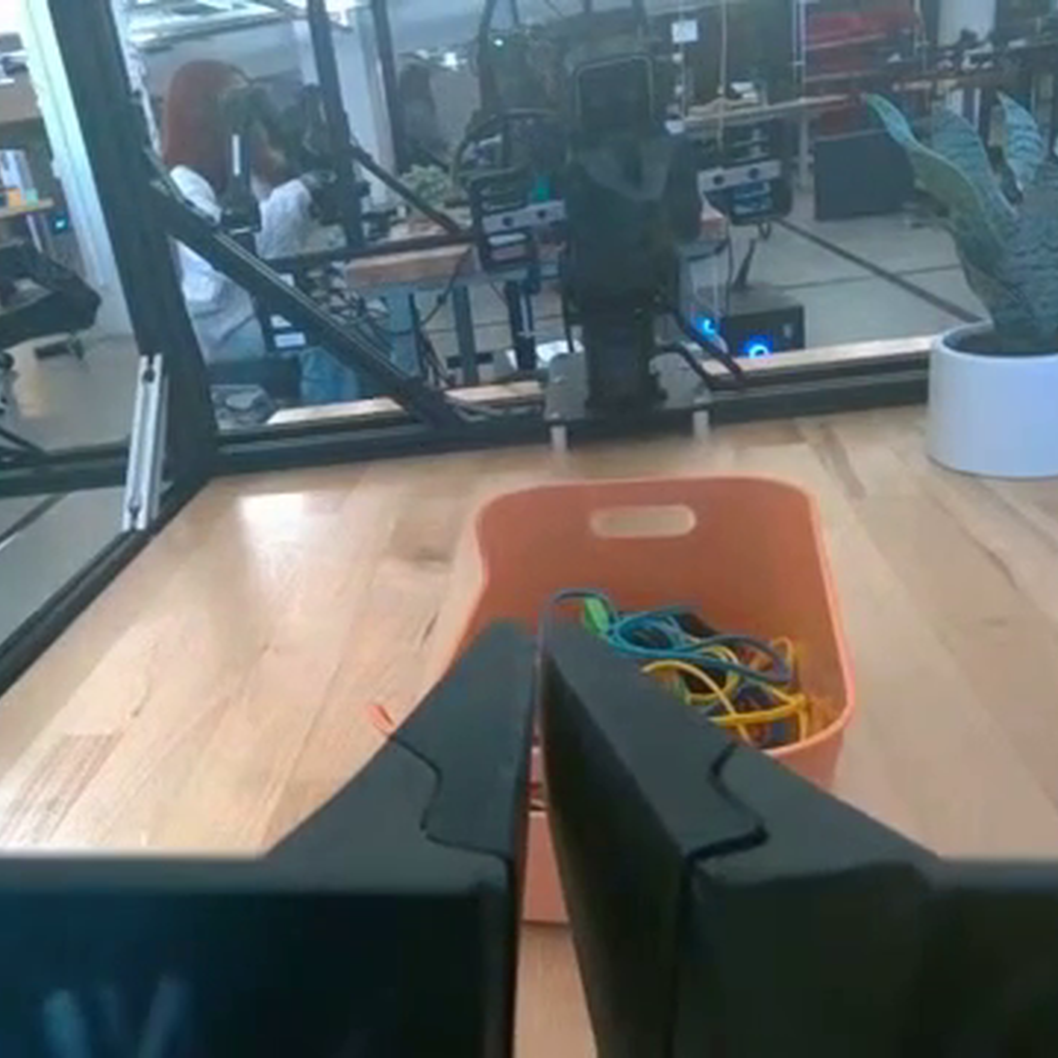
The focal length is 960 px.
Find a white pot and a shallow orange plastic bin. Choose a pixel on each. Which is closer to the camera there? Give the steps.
White pot: at (1021, 409), depth ≈ 55.1 cm
Shallow orange plastic bin: at (674, 542), depth ≈ 43.6 cm
Comparison: 43.6 < 55.1
Closer to the camera: shallow orange plastic bin
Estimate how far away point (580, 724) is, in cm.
8.7
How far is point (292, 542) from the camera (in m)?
0.655
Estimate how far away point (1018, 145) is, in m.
0.544
